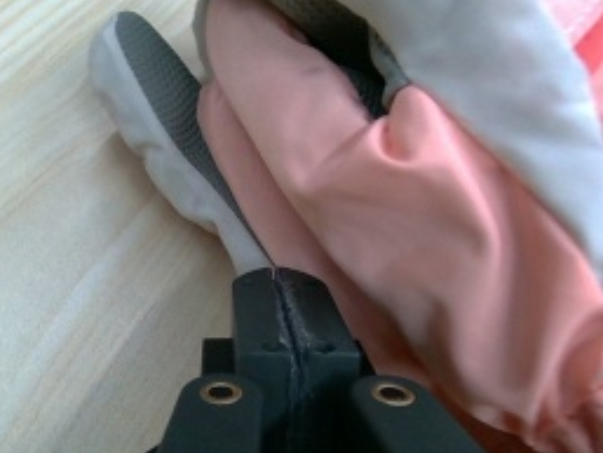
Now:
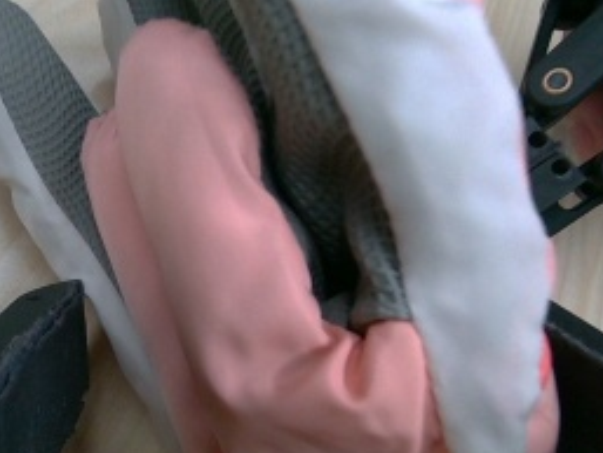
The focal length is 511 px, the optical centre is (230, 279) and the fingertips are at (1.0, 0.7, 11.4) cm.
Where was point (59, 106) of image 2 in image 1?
[180, 85]
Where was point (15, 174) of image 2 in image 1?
[150, 138]
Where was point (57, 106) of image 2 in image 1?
[178, 85]
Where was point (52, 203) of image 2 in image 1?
[180, 155]
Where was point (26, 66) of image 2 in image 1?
[154, 57]
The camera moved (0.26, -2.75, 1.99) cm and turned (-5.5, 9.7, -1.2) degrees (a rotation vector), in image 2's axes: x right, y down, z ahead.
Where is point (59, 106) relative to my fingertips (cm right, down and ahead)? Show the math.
Same point in image 1: (180, 85)
Lens distortion: small
Without the rotation = (180, 85) rotated by (5.5, -9.7, 1.2) degrees = (91, 17)
Parallax in y = 17 - 106 = -89 px
Pixels from centre = 17 - 279 = -262 px
Depth = (focal length * move down - pixels from centre * move ahead) / parallax = (511 * (-2.75) - (-262) * 1.99) / (-89) = (-1405.25 - (-521.38)) / (-89) = -883.87 / (-89) = 9.9 cm
Right of the camera = (x - centre x) * depth / focal length = (59 - 230) * 9.9 / 511 = -3.3 cm
Down from the camera = (y - centre y) * depth / focal length = (106 - 279) * 9.9 / 511 = -3.4 cm
From the fingertips = (right, down, depth) - fingertips = (-3.3, -3.4, 9.9) - (1.0, 0.7, 11.4) = (-4.3, -4.1, -1.5) cm
Is that point where the fingertips would close? no
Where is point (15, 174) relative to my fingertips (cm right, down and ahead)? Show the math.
Same point in image 1: (150, 138)
Lens distortion: small
Without the rotation = (150, 138) rotated by (5.5, -9.7, 1.2) degrees = (58, 73)
Parallax in y = 73 - 174 = -101 px
Pixels from centre = 73 - 279 = -206 px
Depth = (focal length * move down - pixels from centre * move ahead) / parallax = (511 * (-2.75) - (-206) * 1.99) / (-101) = (-1405.25 - (-409.94)) / (-101) = -995.31 / (-101) = 9.9 cm
Right of the camera = (x - centre x) * depth / focal length = (15 - 230) * 9.9 / 511 = -4.2 cm
Down from the camera = (y - centre y) * depth / focal length = (174 - 279) * 9.9 / 511 = -2.0 cm
From the fingertips = (right, down, depth) - fingertips = (-4.2, -2.0, 9.9) - (1.0, 0.7, 11.4) = (-5.2, -2.7, -1.5) cm
Is that point where the fingertips would close? no
